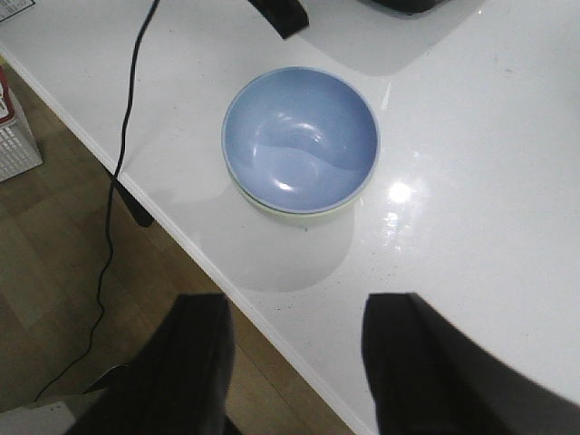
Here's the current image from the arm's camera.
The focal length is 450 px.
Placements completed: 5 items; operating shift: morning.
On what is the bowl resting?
The bowl is resting on a glossy tabletop.

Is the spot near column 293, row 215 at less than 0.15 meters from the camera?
no

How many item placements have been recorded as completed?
A total of 5 items have been recorded as placed.

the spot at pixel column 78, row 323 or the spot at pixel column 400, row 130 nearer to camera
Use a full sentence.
In this photo, of the spot at pixel column 78, row 323 and the spot at pixel column 400, row 130, the one closer to the camera is the spot at pixel column 400, row 130.

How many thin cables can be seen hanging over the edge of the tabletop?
One cable.

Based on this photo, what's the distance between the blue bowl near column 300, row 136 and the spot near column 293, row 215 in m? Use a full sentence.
The Euclidean distance from the blue bowl near column 300, row 136 to the spot near column 293, row 215 measures 0.111 meters.

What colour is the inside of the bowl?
The inside of the bowl is blue.

